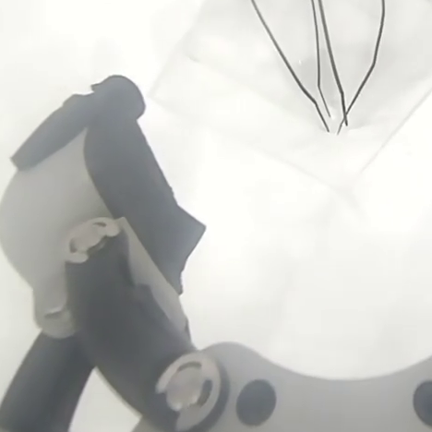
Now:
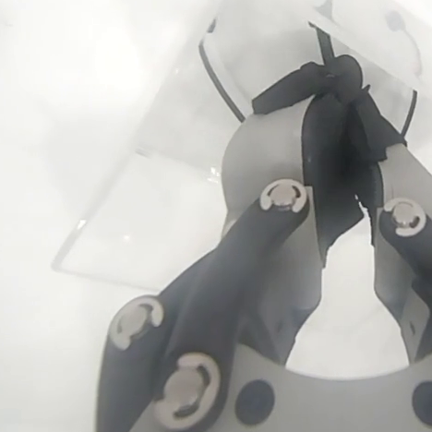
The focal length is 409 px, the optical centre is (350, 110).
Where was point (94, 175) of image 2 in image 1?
[152, 86]
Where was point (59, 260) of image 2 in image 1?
hidden
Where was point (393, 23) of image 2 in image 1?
out of view
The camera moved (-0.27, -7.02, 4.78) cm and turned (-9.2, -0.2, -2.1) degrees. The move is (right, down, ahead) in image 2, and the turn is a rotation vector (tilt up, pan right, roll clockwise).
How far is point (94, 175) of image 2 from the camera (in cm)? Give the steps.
In image 1: (152, 86)
Lens distortion: small
Corrected for the turn = (152, 86) rotated by (9.2, 0.2, 2.1) degrees = (151, 12)
Disparity in y = 12 - 175 = -163 px
Pixels from centre = 12 - 110 = -98 px
Depth = (focal length * move down - pixels from centre * move ahead) / disparity = (409 * (-7.02) - (-98) * 4.78) / (-163) = (-2871.18 - (-468.44)) / (-163) = -2402.74 / (-163) = 14.7 cm
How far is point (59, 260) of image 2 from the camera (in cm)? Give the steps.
In image 1: hidden, so can't triangulate
Estimated depth ~ 17.3 cm
